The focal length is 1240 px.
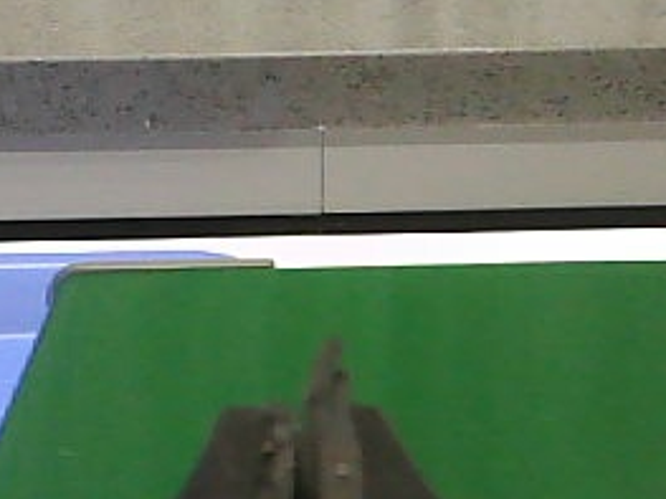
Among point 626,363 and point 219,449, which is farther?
point 626,363

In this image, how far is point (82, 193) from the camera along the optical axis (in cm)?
62.4

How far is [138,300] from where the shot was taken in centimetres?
42.0

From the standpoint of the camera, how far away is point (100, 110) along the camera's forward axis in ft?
1.95

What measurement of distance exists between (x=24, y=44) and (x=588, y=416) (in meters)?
0.36

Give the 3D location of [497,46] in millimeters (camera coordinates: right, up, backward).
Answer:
(78, 97, -590)

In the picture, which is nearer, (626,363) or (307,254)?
(626,363)

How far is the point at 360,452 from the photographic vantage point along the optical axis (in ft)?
0.34

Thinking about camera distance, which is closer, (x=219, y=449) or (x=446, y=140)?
(x=219, y=449)

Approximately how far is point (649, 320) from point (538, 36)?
0.23 m

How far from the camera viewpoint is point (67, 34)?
2.031 ft

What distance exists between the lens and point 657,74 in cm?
59.3

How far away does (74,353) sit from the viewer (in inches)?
15.37

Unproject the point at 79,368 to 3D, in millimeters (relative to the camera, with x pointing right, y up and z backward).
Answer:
(-78, -37, -383)

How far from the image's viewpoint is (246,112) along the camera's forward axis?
0.60 m

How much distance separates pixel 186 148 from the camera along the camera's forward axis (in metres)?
0.61

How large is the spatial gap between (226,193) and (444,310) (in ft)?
0.78

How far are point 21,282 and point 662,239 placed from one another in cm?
31.1

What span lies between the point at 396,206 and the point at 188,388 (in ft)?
0.92

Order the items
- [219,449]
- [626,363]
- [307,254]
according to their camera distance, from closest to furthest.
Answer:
[219,449]
[626,363]
[307,254]

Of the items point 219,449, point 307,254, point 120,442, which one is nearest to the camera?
point 219,449

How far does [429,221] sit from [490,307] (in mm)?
227

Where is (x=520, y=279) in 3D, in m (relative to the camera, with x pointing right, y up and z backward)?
(0.064, -0.010, -0.429)
